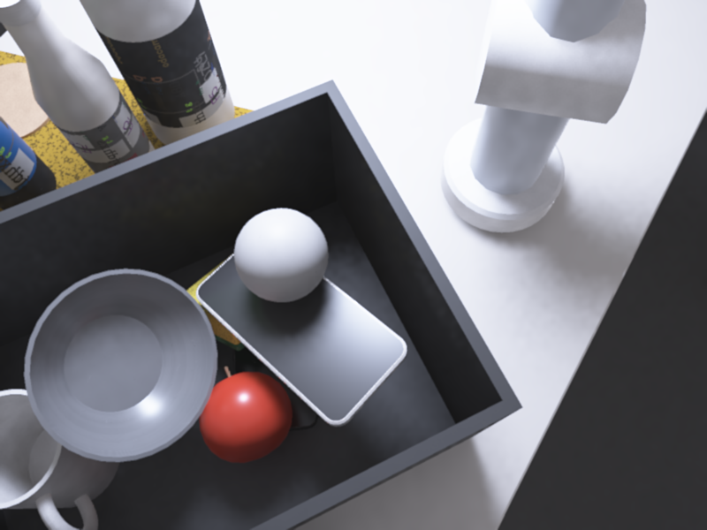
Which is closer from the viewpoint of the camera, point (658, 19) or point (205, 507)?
point (205, 507)

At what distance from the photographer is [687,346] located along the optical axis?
1.189 meters

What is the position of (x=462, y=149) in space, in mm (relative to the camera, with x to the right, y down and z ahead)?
(104, -109, 564)

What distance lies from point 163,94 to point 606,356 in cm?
99.8

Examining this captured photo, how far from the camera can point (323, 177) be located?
53.0cm

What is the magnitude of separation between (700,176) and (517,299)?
103.1cm

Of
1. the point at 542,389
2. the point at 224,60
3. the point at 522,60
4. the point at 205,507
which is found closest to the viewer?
the point at 522,60

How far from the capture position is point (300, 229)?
40.2 centimetres

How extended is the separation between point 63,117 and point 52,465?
26.0 cm

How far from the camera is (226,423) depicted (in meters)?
0.430

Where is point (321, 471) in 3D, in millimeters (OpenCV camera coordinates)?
(-27, 170, 490)

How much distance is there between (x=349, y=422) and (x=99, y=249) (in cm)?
24.8

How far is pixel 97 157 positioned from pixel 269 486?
317mm

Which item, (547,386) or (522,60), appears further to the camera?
(547,386)

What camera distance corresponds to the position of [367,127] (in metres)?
0.617

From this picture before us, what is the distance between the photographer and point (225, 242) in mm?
554

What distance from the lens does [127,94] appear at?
0.637 meters

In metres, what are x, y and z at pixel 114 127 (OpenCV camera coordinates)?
(-0.200, -0.115, 0.498)

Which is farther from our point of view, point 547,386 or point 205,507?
point 547,386

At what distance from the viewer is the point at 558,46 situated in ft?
1.241

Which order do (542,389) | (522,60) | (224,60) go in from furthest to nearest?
(224,60), (542,389), (522,60)

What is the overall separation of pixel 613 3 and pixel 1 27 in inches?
64.28

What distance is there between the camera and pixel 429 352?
479mm
